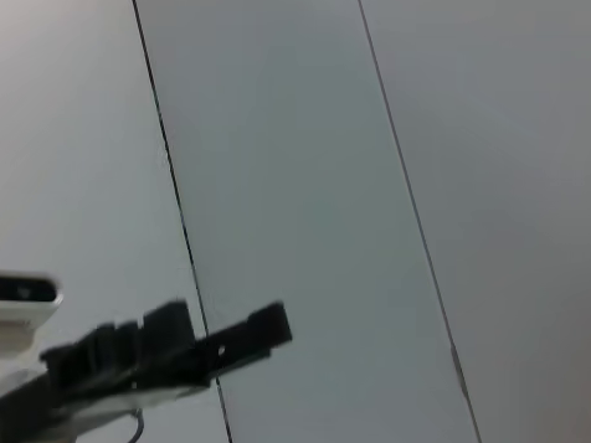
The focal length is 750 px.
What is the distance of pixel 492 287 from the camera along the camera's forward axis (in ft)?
2.224

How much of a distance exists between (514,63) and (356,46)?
0.638 feet

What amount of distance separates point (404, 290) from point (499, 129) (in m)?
0.191

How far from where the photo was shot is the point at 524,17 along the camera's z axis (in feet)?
2.123

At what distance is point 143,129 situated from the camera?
42.48 inches

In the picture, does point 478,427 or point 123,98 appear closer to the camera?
point 478,427

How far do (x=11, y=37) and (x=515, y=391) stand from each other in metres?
0.771

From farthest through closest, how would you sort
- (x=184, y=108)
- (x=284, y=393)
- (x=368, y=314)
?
(x=184, y=108) → (x=284, y=393) → (x=368, y=314)

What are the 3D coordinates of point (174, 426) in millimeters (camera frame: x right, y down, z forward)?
(-157, 266, 976)

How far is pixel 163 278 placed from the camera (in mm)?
1025

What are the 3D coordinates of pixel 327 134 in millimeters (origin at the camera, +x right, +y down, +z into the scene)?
(35, -97, 837)

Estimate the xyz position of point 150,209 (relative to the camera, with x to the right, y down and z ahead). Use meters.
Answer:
(-0.201, -0.017, 1.047)

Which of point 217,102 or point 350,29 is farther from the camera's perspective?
point 217,102

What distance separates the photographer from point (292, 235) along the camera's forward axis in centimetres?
89.0

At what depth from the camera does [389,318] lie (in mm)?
777

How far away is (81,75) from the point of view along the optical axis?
3.438ft

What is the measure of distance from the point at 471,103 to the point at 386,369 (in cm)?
28.7

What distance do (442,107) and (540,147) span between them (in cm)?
11.2

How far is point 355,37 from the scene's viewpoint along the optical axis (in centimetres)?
79.6

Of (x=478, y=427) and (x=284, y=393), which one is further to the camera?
(x=284, y=393)

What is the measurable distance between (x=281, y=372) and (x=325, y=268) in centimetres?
16.0

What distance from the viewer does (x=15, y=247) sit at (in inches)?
36.45

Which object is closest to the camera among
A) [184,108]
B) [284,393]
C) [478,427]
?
[478,427]
